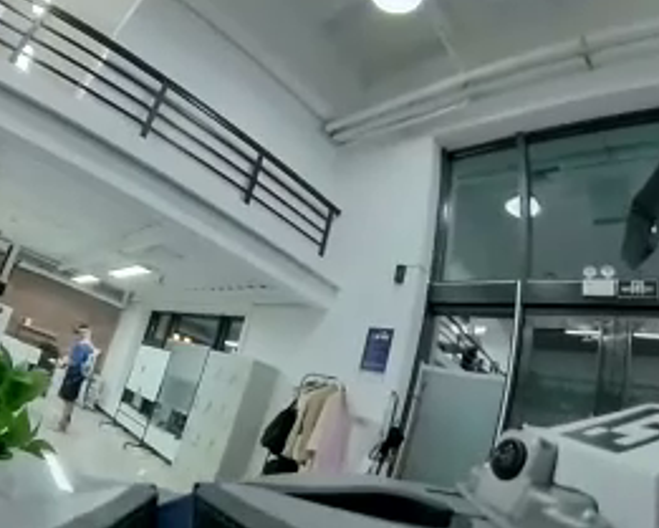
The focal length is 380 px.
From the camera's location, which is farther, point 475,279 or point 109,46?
point 475,279

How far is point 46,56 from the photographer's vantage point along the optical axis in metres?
2.477

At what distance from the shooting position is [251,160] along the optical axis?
4.070 metres

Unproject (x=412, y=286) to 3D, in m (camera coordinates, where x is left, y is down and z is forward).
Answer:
(-0.852, 0.225, 4.116)

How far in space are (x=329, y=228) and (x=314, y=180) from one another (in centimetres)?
64.1

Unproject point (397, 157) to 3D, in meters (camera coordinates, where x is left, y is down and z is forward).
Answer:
(-0.871, -1.299, 4.960)

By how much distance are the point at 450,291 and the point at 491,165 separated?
1.630 meters

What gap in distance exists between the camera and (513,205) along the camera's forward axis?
425.9 centimetres

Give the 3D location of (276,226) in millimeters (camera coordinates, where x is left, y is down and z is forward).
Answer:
(524, -392, 3942)

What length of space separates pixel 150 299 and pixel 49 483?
5782mm

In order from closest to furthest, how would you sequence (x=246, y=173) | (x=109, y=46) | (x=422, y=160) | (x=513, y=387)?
(x=109, y=46)
(x=513, y=387)
(x=246, y=173)
(x=422, y=160)

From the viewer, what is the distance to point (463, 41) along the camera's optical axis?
431.7cm

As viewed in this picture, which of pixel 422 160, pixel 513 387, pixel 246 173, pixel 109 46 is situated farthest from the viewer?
pixel 422 160

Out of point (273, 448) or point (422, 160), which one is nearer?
point (273, 448)

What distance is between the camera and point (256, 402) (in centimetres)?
429.8

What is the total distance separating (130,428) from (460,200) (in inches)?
227.08

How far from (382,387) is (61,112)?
3714mm

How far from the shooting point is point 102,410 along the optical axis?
531.5 centimetres

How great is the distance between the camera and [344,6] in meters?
4.193

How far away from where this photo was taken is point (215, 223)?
340.9 centimetres

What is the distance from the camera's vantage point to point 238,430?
4.061 m

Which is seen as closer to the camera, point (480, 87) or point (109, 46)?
point (109, 46)

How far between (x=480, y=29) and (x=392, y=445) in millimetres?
4293
